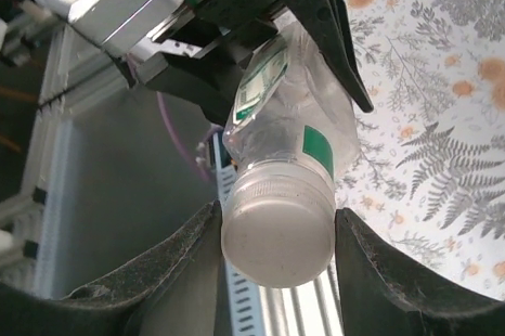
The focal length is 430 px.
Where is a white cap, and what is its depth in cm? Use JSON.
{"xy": [279, 236], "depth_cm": 14.3}
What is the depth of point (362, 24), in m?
0.619
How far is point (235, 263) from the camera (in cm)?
15.0
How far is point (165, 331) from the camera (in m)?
0.077
